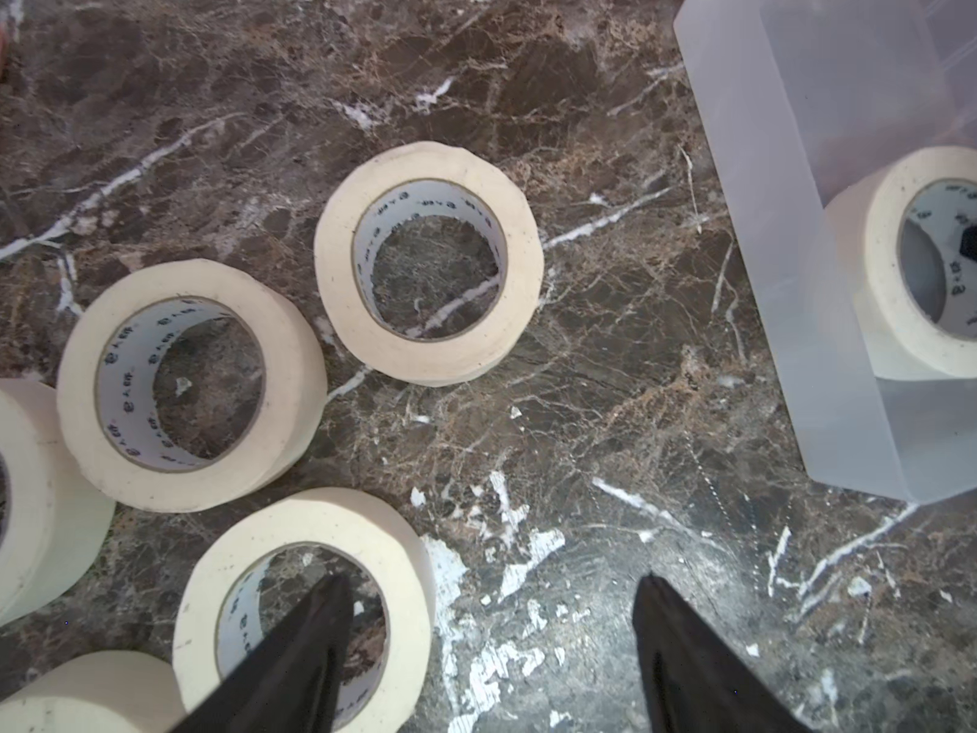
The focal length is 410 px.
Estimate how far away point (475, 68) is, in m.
0.258
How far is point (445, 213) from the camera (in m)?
0.244
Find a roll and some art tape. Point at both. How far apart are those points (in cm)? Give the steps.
Roll: at (425, 179), depth ≈ 21.4 cm
Art tape: at (59, 512), depth ≈ 19.3 cm
Gap in the image plane ≈ 23.0 cm
Depth gap = 21.4 − 19.3 = 2.1 cm
Straight-line distance = √(gap in the image plane² + depth gap²) = √(23.0² + 2.1²) = 23.1 cm
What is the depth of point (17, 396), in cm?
19.6
